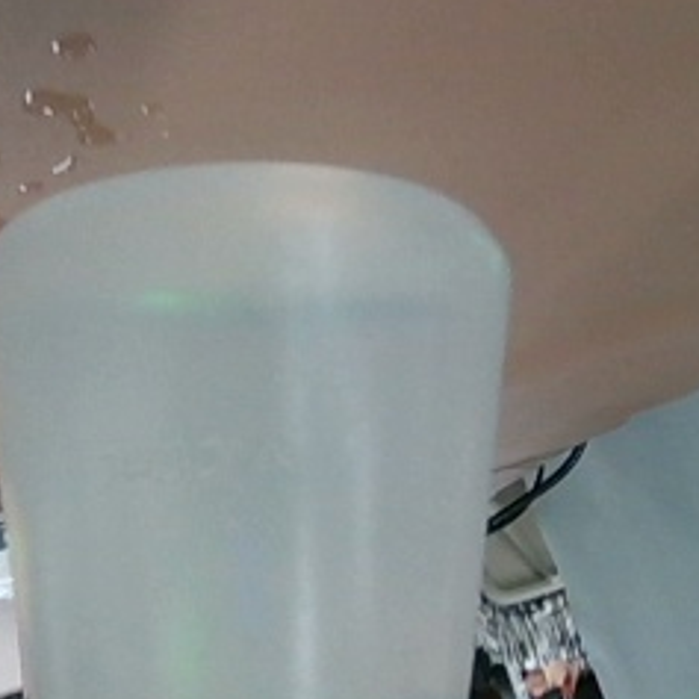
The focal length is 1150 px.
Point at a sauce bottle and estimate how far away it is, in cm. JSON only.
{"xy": [249, 526], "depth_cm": 12.5}
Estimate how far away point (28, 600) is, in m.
0.138
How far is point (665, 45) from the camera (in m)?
0.380
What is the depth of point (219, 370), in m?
0.124
